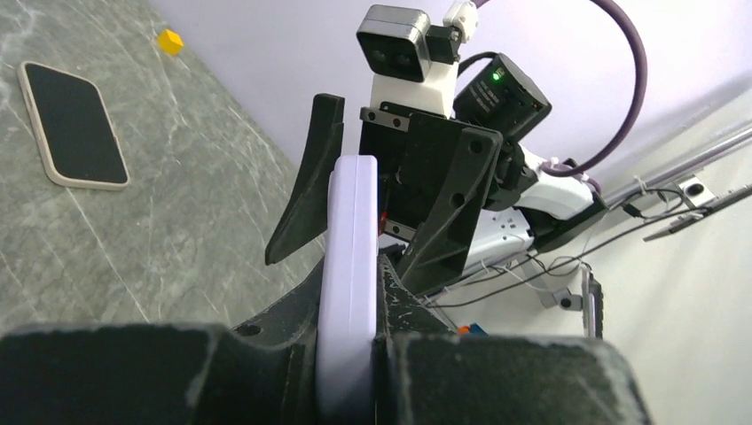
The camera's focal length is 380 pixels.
For the beige-rimmed phone at <74, 124>, the width is 84 millimeters.
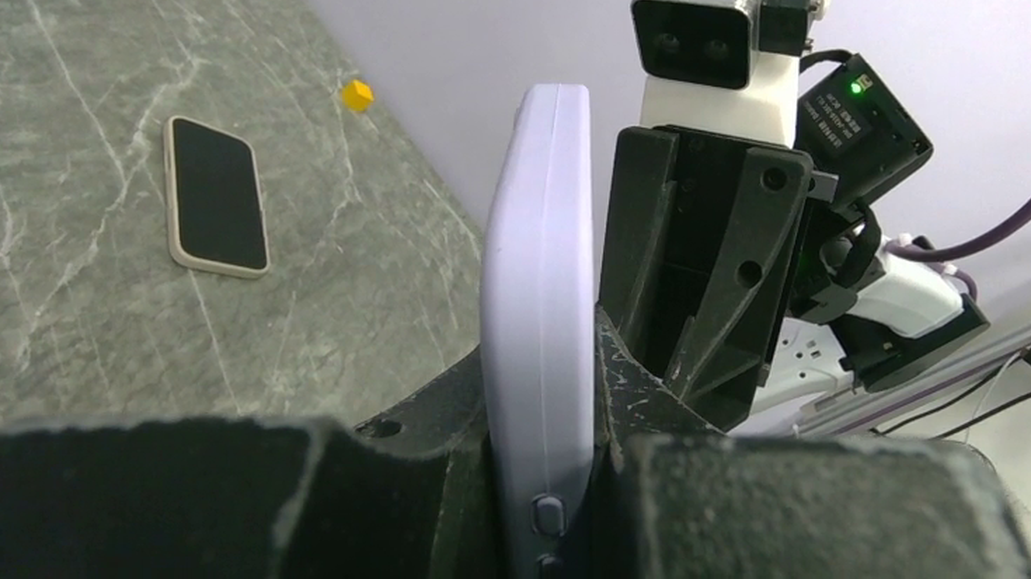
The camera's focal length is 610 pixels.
For the phone at <213, 192>, the width is 78 millimeters.
